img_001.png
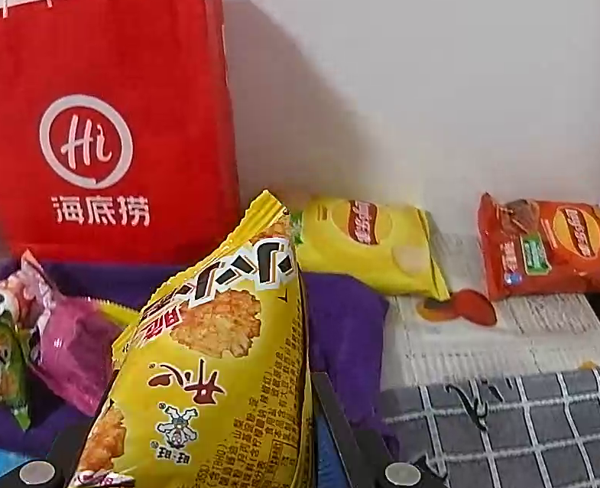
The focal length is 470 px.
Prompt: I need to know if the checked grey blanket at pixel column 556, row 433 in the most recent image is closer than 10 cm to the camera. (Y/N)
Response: N

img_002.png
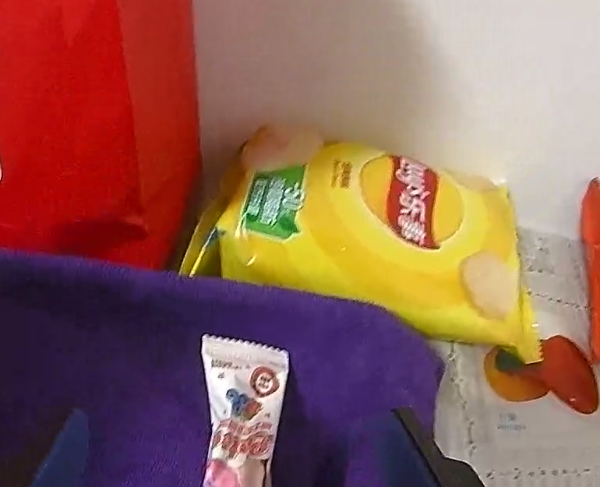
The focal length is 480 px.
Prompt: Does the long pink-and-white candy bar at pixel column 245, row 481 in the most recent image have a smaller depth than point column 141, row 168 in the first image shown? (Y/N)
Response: Y

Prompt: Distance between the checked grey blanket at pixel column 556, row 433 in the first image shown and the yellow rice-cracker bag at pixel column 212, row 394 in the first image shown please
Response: Approx. 33.3 cm

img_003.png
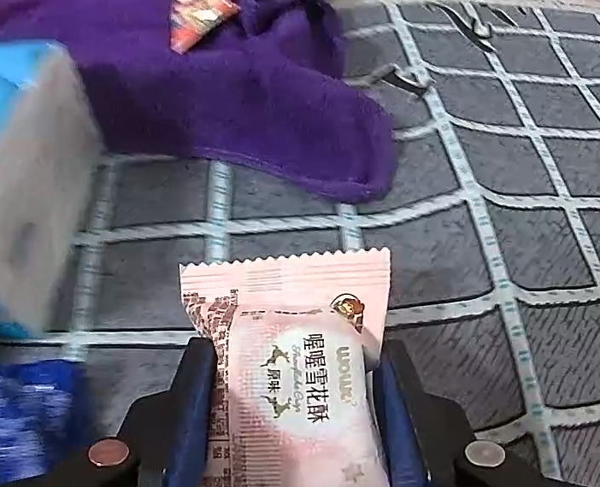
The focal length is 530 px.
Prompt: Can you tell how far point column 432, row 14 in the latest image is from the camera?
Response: Approx. 24.7 cm

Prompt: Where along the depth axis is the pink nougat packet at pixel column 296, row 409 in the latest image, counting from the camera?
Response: Approx. 10.0 cm

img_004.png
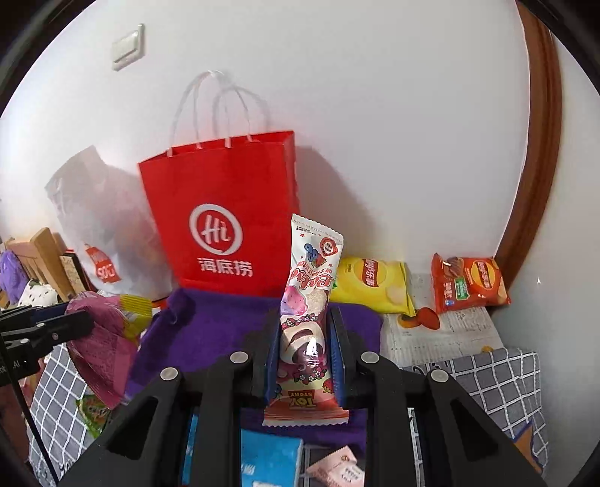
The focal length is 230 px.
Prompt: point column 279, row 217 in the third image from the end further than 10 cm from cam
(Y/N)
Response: Y

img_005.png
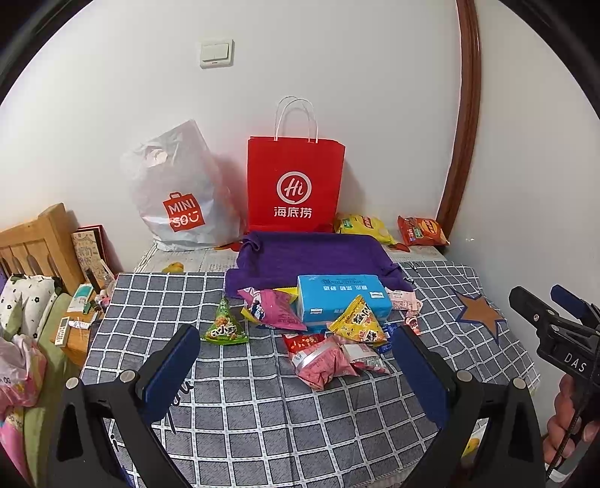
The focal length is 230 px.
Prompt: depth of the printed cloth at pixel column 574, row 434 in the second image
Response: Approx. 21.1 cm

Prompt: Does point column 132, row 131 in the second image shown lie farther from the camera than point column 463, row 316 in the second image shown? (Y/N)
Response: N

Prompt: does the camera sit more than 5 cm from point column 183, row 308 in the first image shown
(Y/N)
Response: Y

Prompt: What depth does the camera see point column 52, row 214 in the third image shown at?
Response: Approx. 15.2 cm

